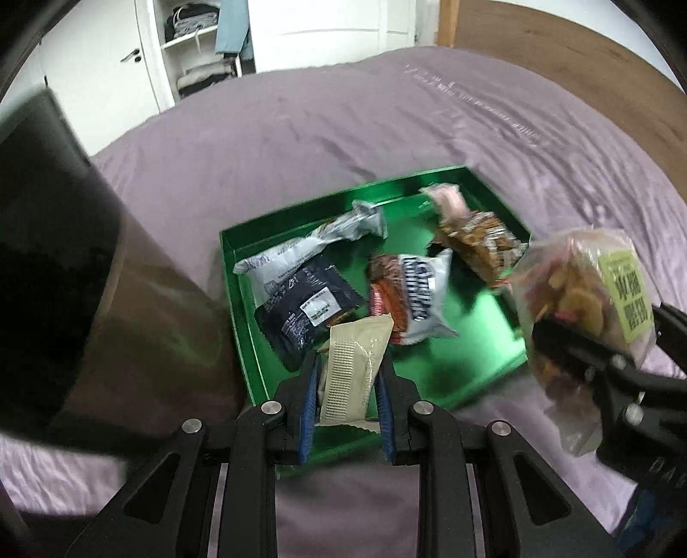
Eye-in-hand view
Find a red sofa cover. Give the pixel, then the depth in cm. I don't see a red sofa cover.
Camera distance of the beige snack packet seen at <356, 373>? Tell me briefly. Somewhere near 9.9 cm.
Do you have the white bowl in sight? No.
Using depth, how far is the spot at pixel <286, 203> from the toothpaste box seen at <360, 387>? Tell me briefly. No toothpaste box in view, so I can't say.
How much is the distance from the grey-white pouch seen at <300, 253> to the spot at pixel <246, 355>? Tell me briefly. I get 9.0 cm.
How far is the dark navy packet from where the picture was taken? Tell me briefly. 18.7 cm, roughly.
